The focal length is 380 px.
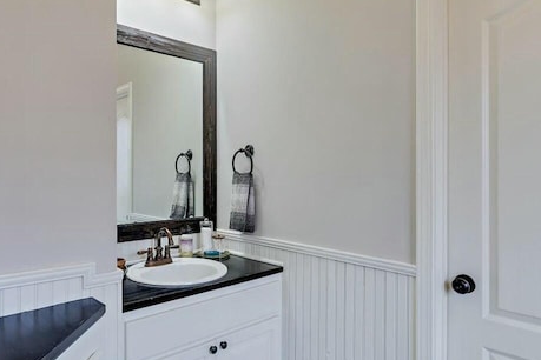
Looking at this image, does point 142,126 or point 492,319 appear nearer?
point 492,319

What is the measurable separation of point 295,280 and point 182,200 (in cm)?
80

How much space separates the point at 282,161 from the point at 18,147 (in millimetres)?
1186

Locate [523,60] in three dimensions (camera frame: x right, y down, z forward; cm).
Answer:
(81, -38, 133)

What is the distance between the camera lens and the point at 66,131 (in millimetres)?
1271

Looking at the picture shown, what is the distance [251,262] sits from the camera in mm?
2019

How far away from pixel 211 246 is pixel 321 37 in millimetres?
1225

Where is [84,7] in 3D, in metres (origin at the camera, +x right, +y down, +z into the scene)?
(-0.67, -0.62, 1.32)

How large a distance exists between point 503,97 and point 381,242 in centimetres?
66

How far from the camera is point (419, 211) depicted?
1466mm

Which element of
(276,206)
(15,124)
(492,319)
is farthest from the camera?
(276,206)

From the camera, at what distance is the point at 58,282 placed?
123cm

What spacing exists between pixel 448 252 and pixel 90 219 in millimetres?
1320

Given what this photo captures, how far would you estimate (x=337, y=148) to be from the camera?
68.2 inches

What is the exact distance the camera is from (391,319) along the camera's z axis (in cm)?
156

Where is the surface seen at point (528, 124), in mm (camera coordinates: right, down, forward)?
(816, -176, 1320)

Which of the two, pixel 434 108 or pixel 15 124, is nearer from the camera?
pixel 15 124

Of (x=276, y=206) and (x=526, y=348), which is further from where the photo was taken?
(x=276, y=206)

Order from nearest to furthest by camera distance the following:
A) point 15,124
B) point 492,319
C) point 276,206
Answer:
point 15,124 < point 492,319 < point 276,206

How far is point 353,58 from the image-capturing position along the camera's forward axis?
5.54 ft

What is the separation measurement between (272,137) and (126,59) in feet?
2.89

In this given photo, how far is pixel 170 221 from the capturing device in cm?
212

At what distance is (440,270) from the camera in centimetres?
145
